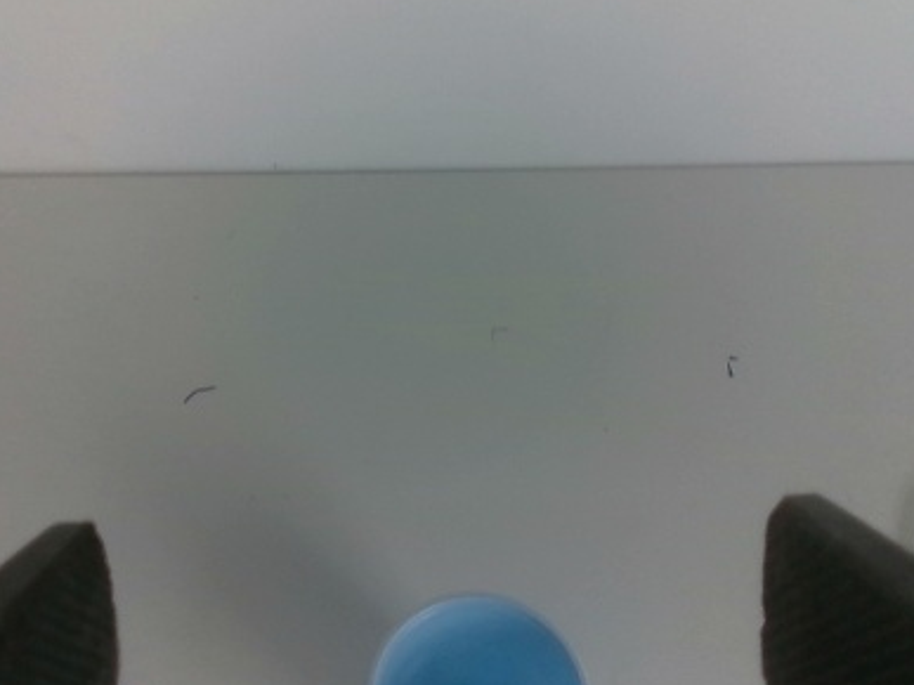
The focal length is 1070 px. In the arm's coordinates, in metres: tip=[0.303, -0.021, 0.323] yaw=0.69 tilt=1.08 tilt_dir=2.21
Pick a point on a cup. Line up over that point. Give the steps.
Cup: pixel (480, 679)
Where the gripper would land: below the picture
Error right in the picture ≈ 0.039 m
Error up in the picture ≈ 0.100 m
Picture right, in the arm's axes = (cos(yaw), sin(yaw)) = (cos(0.69), sin(0.69)) = (0.771, 0.637)
Picture up, in the arm's axes = (-sin(yaw), cos(yaw)) = (-0.637, 0.771)
Move = error right × picture right + error up × picture up = 0.039 × (0.771, 0.637) + 0.100 × (-0.637, 0.771) = (-0.034, 0.102) m
Goal = tip + move = (0.303, -0.021) + (-0.034, 0.102) = (0.269, 0.081) m
Length of the move = √((-0.034)² + 0.102²) = 0.108 m
Lined up to begin with (within 0.02 m)? 0.108 ≥ 0.02, so no
